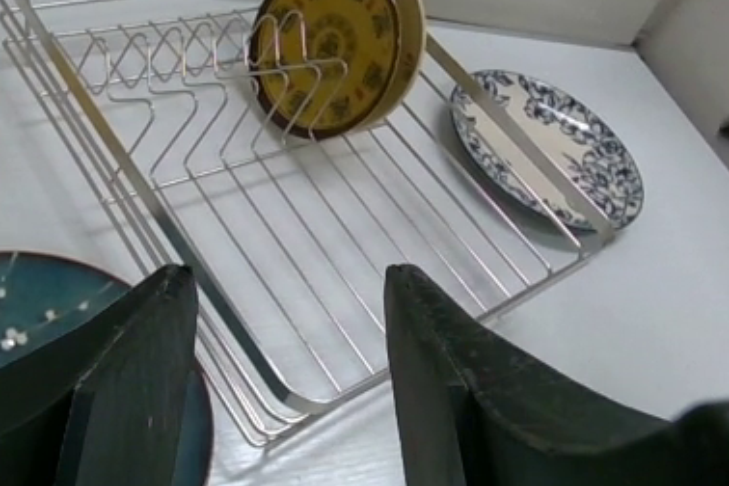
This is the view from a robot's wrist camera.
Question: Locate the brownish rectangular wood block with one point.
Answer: There isn't a brownish rectangular wood block in this view.

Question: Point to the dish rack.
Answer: column 272, row 203

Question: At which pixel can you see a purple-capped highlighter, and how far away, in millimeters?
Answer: I can't find the purple-capped highlighter in this picture.

